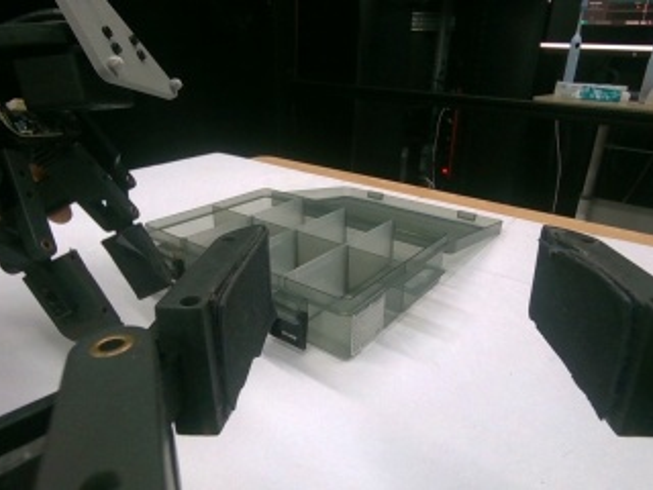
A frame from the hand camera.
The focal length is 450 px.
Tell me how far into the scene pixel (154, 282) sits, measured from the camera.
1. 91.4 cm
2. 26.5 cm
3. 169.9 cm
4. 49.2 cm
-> 2
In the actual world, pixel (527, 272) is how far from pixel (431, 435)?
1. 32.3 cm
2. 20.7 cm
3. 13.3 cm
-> 2
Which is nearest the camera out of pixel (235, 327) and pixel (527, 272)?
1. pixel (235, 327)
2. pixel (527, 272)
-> 1
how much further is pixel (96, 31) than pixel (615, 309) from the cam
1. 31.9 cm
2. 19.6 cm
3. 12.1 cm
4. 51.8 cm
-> 3
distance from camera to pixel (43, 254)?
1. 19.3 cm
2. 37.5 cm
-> 1
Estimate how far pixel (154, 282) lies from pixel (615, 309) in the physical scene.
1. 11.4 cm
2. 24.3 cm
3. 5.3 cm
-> 2
